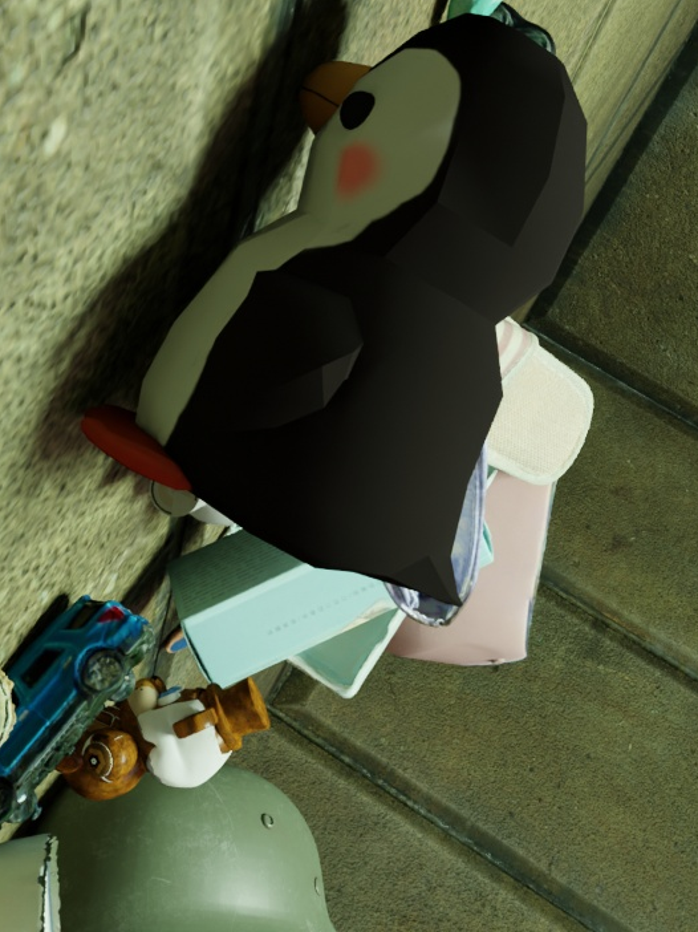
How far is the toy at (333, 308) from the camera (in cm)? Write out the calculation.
Opposite edges: (475, 13), (303, 563)
True size ≈ 19.8 cm
Apparent size = √((475 - 303)² + (563 - 13)²) = 576 px
Focal length ≈ 1220 px
Distance = focal length × true size / apparent size = 1220 × 19.8 / 576 = 41.9 cm
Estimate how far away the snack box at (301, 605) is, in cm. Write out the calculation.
Opposite edges: (169, 566), (387, 646)
True size ≈ 13.0 cm
Apparent size = √((387 - 169)² + (646 - 566)²) = 232 px
Distance = focal length × true size / apparent size = 1220 × 13.0 / 232 = 68.4 cm
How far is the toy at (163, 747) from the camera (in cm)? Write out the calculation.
Opposite edges: (64, 758), (269, 728)
True size ≈ 10.6 cm
Apparent size = √((269 - 64)² + (758 - 728)²) = 207 px
Distance = focal length × true size / apparent size = 1220 × 10.6 / 207 = 62.5 cm
